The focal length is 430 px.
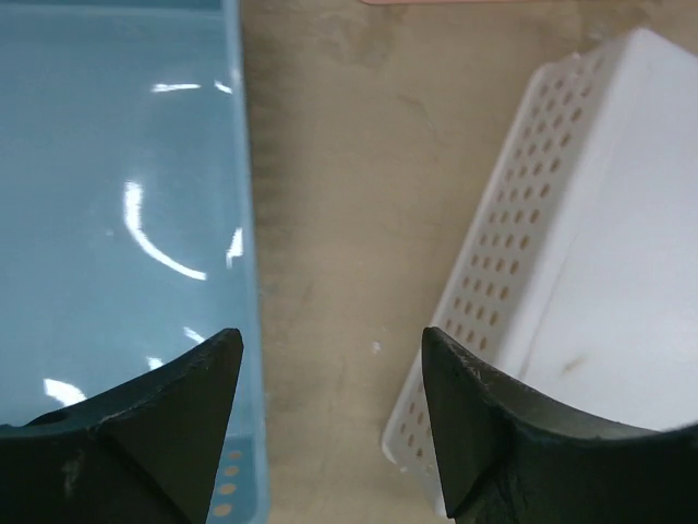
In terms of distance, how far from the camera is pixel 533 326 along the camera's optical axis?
8.11 inches

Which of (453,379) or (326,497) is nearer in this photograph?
(453,379)

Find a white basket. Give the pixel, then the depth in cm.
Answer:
[611, 218], 20.8 cm

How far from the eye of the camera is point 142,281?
0.260 meters

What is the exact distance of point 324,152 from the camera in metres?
0.269

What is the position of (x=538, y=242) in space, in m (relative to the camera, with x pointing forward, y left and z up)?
(0.214, -0.093, 0.012)

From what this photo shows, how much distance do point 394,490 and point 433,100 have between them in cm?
26.6

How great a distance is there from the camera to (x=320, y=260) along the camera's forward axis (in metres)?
0.274

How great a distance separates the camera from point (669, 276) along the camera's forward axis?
215 mm

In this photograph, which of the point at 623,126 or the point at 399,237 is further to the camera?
the point at 399,237

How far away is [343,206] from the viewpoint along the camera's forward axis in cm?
27.4

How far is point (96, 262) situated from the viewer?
25.5cm

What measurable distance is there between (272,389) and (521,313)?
0.533ft

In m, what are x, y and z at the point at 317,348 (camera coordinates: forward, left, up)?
(0.279, 0.024, -0.054)

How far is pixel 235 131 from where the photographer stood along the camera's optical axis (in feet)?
0.836

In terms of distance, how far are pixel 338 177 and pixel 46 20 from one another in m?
0.190

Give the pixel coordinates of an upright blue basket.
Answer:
[245, 218]

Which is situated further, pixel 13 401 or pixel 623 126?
pixel 13 401

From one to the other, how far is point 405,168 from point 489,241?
71 mm
